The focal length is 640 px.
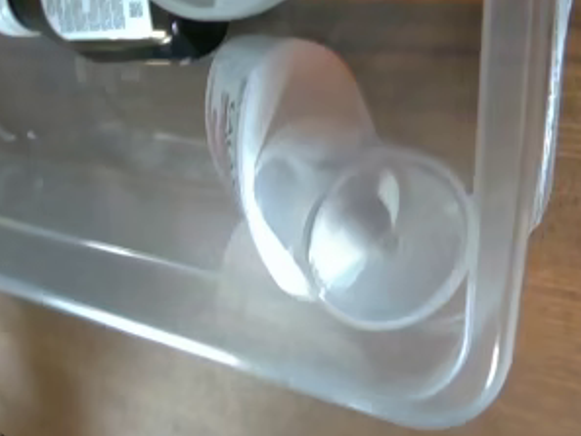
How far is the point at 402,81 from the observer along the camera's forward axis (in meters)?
0.210

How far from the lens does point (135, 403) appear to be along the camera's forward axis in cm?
34.3

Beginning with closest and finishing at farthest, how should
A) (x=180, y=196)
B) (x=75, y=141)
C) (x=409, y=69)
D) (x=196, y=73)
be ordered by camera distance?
(x=409, y=69), (x=196, y=73), (x=180, y=196), (x=75, y=141)

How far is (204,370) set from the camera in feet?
1.005

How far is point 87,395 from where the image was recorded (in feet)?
1.201

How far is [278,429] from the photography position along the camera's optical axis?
29.0 cm

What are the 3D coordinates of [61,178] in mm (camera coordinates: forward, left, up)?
(324, 117, 20)

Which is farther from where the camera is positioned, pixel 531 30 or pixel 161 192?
pixel 161 192

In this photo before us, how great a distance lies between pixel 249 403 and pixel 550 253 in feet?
0.514

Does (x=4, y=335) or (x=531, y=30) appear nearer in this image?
(x=531, y=30)

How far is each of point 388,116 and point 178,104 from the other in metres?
0.096

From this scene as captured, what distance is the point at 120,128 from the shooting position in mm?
290

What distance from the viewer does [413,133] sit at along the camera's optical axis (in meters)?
0.213

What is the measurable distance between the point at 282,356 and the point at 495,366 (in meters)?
0.052

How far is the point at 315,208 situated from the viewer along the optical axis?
159 mm

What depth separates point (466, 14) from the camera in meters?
0.193

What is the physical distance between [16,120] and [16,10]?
8.7 centimetres

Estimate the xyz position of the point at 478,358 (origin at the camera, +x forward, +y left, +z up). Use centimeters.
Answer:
(11.8, -3.4, -2.6)

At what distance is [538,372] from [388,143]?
0.302ft

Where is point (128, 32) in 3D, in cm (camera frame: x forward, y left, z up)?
(22.2, 5.8, 6.6)

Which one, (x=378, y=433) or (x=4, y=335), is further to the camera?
(x=4, y=335)

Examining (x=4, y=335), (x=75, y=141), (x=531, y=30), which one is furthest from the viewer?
(x=4, y=335)

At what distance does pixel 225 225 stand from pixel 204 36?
0.084 meters
